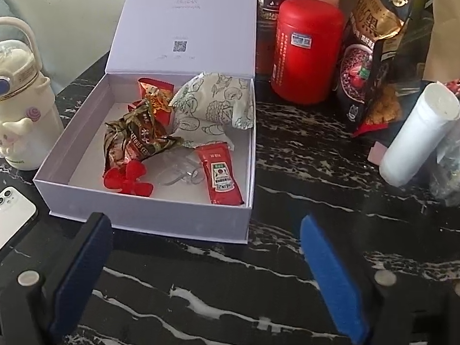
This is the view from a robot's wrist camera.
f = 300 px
A straight line from the white patterned pastry packet at pixel (212,97) to the lavender box at pixel (188,15) would be 185 mm long.
Comparing the lavender box at pixel (188,15) and the red canister at pixel (308,24), the smaller distance from the camera belongs to the red canister.
Depth-wise, of the white tube at pixel (436,108) and the white patterned pastry packet at pixel (212,97), the nearer is the white tube.
The estimated length of the white patterned pastry packet at pixel (212,97) is 94 mm.
